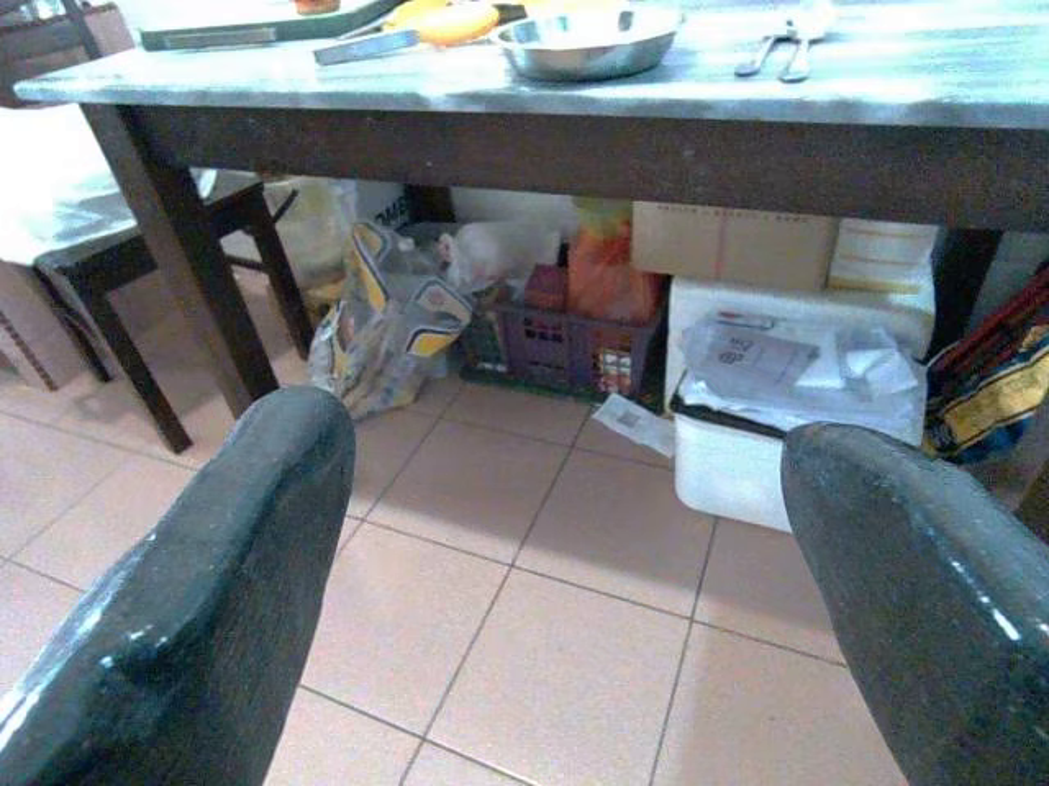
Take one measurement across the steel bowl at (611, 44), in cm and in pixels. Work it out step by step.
Actual size ≈ 13.4 cm
Endpoints: (503, 52), (673, 40)
Apparent size = √((673 - 503)² + (52 - 40)²) = 170 px
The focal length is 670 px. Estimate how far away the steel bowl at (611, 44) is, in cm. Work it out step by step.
Distance = focal length × actual size / apparent size = 670 × 13.4 / 170 = 52.8 cm
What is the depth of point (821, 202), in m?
0.520
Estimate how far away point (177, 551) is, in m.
0.062
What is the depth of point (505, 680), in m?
0.892
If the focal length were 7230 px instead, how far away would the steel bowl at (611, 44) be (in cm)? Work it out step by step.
Distance = focal length × actual size / apparent size = 7230 × 13.4 / 170 = 569.9 cm
